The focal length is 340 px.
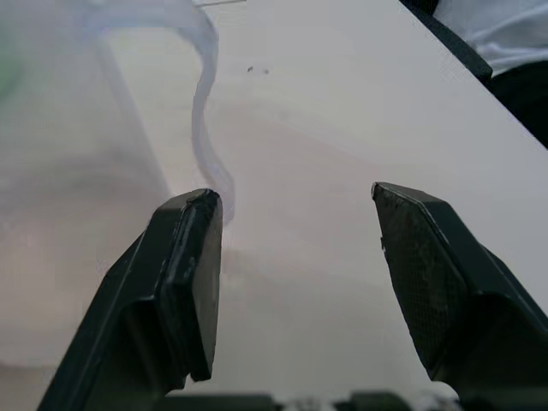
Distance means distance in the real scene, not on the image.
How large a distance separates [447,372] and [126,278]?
0.211 feet

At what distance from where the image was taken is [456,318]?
59 mm

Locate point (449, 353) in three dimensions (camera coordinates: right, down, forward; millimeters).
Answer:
(33, 29, 63)

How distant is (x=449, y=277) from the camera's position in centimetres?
6.0

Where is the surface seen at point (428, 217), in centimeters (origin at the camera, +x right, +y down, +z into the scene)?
(3.2, 0.3, 6.9)

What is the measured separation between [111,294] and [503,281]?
0.07m

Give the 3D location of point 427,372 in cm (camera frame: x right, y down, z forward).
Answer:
(3.2, 3.6, 7.0)

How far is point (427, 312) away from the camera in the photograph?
6.7 cm

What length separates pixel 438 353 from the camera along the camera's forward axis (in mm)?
64

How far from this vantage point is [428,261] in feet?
0.22

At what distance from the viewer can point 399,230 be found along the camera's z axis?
0.267 feet

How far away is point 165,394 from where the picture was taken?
0.222ft

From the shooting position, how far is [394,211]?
8.5 cm

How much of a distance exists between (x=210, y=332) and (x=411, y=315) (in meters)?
0.04

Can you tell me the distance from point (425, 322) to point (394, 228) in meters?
0.03

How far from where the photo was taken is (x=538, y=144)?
0.657 ft
